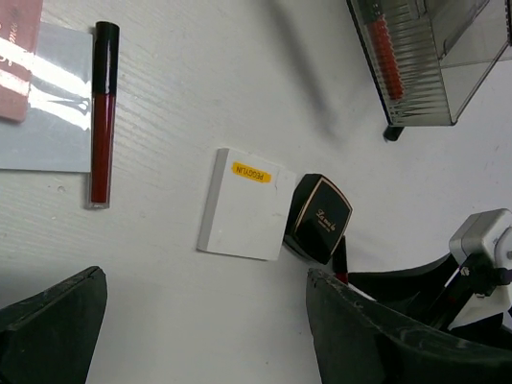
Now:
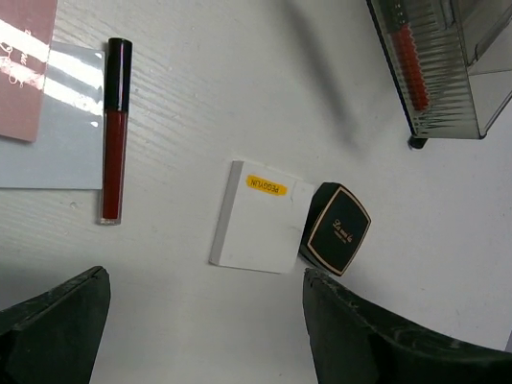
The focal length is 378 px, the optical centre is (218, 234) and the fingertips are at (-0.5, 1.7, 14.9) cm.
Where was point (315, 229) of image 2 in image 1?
[301, 219]
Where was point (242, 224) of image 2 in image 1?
[228, 210]
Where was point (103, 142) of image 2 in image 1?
[91, 125]
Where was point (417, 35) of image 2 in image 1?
[391, 25]
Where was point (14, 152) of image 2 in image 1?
[1, 132]
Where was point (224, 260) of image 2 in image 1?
[212, 247]
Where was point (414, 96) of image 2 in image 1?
[390, 85]
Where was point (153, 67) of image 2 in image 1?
[139, 53]
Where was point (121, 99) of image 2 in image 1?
[108, 82]
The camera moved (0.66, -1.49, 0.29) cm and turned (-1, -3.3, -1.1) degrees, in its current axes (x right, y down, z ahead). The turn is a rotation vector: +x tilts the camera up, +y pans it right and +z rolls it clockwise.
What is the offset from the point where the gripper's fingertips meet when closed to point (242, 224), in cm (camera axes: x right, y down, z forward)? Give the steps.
In image 1: (228, 210)
Lens distortion: small
Corrected for the turn = (228, 210) rotated by (1, 3.3, 1.1) degrees = (250, 204)
Disparity in y = 204 − 224 = -20 px
Pixels from centre = 204 − 234 = -30 px
Depth = (focal length × move down − pixels from centre × move ahead) ÷ disparity = (378 × (-1.49) − (-30) × 0.29) ÷ (-20) = (-563.22 − (-8.7)) ÷ (-20) = -554.52 ÷ (-20) = 27.7 cm
Right of the camera = (x − centre x) × depth ÷ focal length = (242 − 218) × 27.7 ÷ 378 = 1.8 cm
Down from the camera = (y − centre y) × depth ÷ focal length = (224 − 234) × 27.7 ÷ 378 = -0.7 cm
Offset = (right, down, depth) − fingertips = (1.8, -0.7, 27.7) − (-0.5, 1.7, 14.9) = (2.3, -2.4, 12.8) cm
If I closed now, would that point be between the fingertips? no
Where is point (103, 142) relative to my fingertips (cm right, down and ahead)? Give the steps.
In image 1: (91, 125)
Lens distortion: small
Corrected for the turn = (91, 125) rotated by (1, 3.3, 1.1) degrees = (116, 118)
Disparity in y = 118 − 142 = -24 px
Pixels from centre = 118 − 234 = -116 px
Depth = (focal length × move down − pixels from centre × move ahead) ÷ disparity = (378 × (-1.49) − (-116) × 0.29) ÷ (-24) = (-563.22 − (-33.64)) ÷ (-24) = -529.58 ÷ (-24) = 22.1 cm
Right of the camera = (x − centre x) × depth ÷ focal length = (103 − 218) × 22.1 ÷ 378 = -6.7 cm
Down from the camera = (y − centre y) × depth ÷ focal length = (142 − 234) × 22.1 ÷ 378 = -5.4 cm
Offset = (right, down, depth) − fingertips = (-6.7, -5.4, 22.1) − (-0.5, 1.7, 14.9) = (-6.2, -7.1, 7.2) cm
If I closed now, would that point be between the fingertips? no
